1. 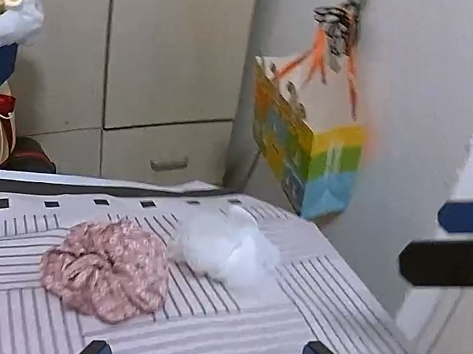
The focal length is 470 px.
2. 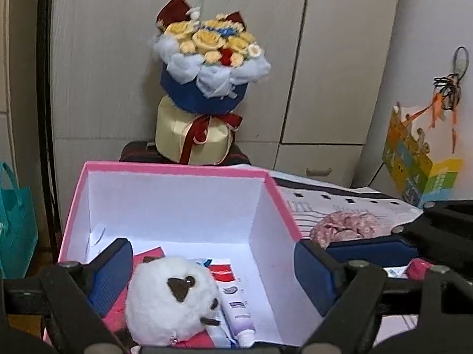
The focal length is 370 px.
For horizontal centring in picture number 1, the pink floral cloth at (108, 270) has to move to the right.
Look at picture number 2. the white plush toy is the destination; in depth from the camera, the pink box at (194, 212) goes closer
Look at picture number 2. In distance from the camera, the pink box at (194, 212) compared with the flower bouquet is closer.
